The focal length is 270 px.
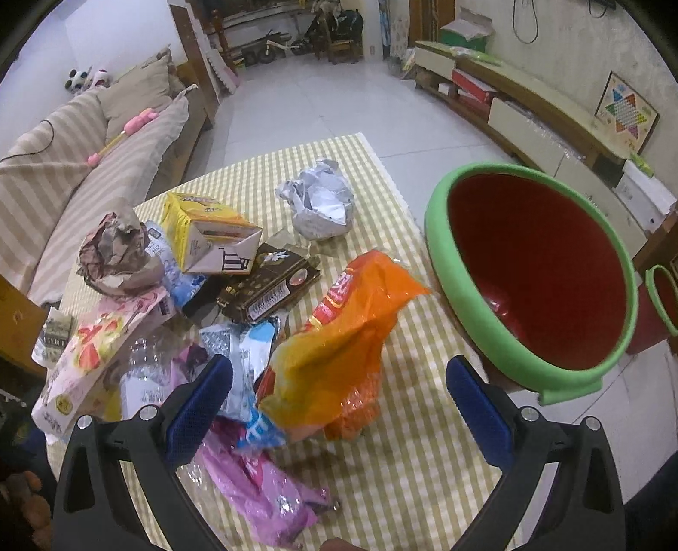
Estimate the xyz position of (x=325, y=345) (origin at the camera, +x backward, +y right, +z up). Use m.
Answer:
(-0.101, -0.005, -0.028)

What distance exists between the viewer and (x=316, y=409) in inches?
4.14

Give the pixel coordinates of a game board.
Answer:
(627, 111)

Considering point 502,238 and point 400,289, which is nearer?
point 400,289

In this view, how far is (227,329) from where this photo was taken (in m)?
0.167

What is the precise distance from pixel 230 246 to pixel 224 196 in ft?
0.527

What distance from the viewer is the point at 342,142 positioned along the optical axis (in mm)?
325

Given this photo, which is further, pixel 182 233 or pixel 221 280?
pixel 221 280

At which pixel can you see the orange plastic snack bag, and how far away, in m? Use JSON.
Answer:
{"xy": [339, 339], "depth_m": 0.100}

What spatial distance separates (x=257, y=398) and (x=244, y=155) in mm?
1351

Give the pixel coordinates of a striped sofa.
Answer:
(81,167)

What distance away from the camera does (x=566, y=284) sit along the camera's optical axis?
259 millimetres

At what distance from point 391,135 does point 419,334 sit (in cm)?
122.5

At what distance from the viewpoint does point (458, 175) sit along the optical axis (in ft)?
0.720

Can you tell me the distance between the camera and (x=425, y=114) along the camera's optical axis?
1.277m

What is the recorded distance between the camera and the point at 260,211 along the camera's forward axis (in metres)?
0.267

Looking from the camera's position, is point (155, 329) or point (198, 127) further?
point (198, 127)

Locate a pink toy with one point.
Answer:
[124, 135]

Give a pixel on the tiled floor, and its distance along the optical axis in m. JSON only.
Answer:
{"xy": [322, 99], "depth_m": 1.536}

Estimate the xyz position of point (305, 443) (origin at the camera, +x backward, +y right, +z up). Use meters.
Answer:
(-0.146, -0.022, -0.109)

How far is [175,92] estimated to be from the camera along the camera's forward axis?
1.065 m

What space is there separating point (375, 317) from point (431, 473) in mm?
120
